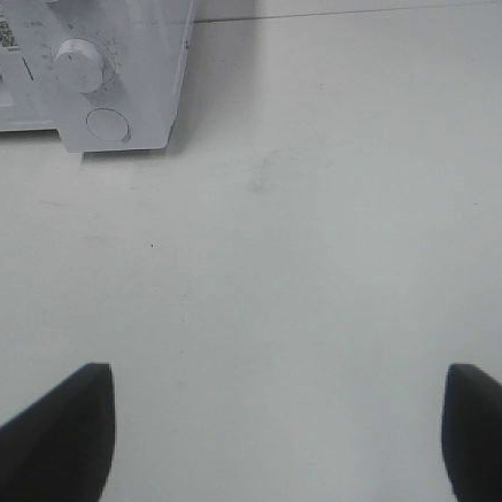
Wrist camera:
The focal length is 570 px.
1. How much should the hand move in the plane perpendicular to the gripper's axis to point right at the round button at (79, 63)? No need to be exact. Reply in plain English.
143 mm left and 50 mm up should do it.
